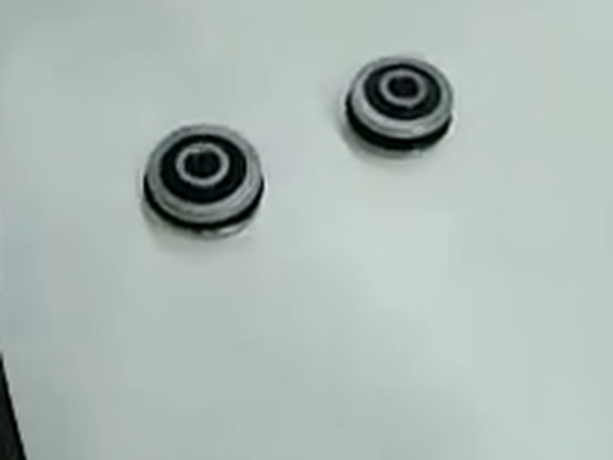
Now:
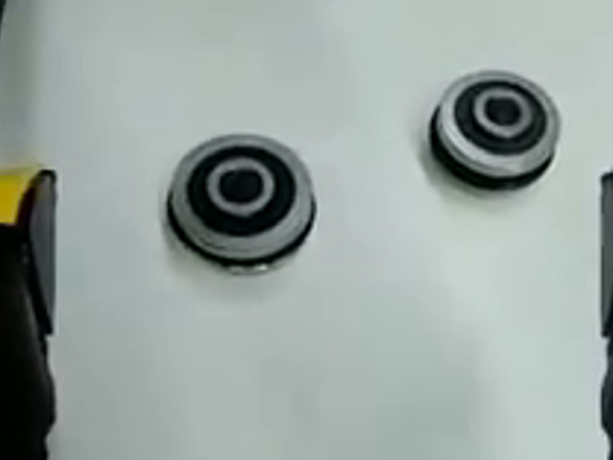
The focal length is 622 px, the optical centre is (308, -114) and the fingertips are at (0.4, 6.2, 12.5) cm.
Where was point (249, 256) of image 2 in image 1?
[215, 220]
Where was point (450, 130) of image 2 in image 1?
[362, 105]
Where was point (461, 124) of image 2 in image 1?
[371, 99]
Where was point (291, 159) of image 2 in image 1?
[240, 141]
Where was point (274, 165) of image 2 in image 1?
[227, 147]
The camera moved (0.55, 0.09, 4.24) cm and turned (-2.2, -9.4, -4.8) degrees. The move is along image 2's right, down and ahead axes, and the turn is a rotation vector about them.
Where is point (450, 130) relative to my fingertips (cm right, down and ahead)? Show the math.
Match in image 1: (362, 105)
Lens distortion: too large to triangulate
Depth by eye ≈ 18.2 cm
Right of the camera ≈ 4.5 cm
Down from the camera ≈ 7.7 cm
From the fingertips = (right, down, depth) − fingertips = (4.5, 7.7, 18.2) − (0.4, 6.2, 12.5) = (4.1, 1.5, 5.7) cm
Would the fingertips close on that exact spot? no
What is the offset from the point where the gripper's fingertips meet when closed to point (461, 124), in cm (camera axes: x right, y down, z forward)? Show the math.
Match in image 1: (371, 99)
Lens distortion: too large to triangulate
Depth by eye ≈ 18.3 cm
Right of the camera ≈ 4.9 cm
Down from the camera ≈ 7.6 cm
From the fingertips = (right, down, depth) − fingertips = (4.9, 7.6, 18.3) − (0.4, 6.2, 12.5) = (4.5, 1.4, 5.8) cm
Would the fingertips close on that exact spot? no
